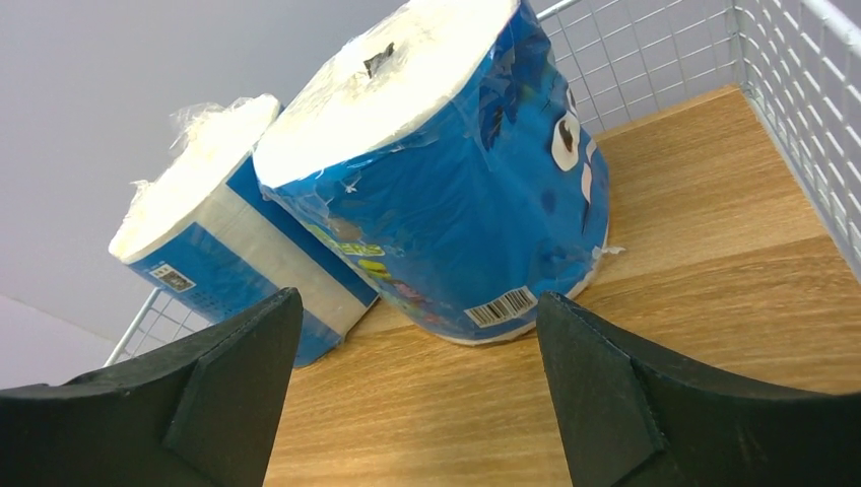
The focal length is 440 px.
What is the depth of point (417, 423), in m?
0.177
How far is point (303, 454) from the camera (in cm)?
20.0
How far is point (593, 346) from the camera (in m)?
0.100
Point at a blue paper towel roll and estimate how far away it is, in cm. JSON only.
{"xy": [428, 157], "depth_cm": 12.1}
